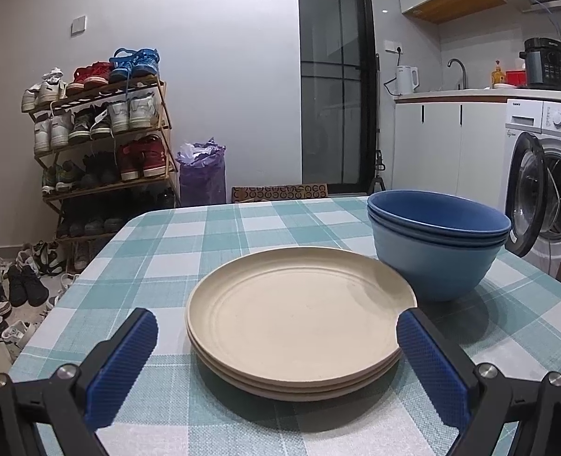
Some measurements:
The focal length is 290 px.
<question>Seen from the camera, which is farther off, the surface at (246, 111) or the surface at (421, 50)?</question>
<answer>the surface at (421, 50)</answer>
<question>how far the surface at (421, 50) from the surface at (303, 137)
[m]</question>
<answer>1.36 m</answer>
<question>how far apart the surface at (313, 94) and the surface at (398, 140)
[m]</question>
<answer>0.77 m</answer>
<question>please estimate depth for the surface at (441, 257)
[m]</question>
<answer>0.22 m</answer>
